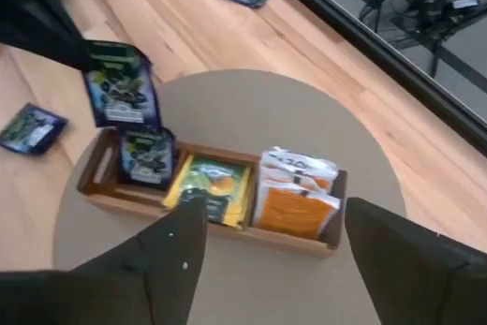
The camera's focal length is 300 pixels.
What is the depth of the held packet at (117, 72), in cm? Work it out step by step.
Physical size: about 7.3 cm
Opposite edges: (112, 41), (127, 128)
Size in pixels = sqrt((127 - 112)^2 + (128 - 41)^2) = 88 px
Distance = focal length * physical size / size in pixels = 300 * 7.3 / 88 = 24.9 cm
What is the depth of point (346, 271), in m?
0.301
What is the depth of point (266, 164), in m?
0.273
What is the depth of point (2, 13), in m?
0.202
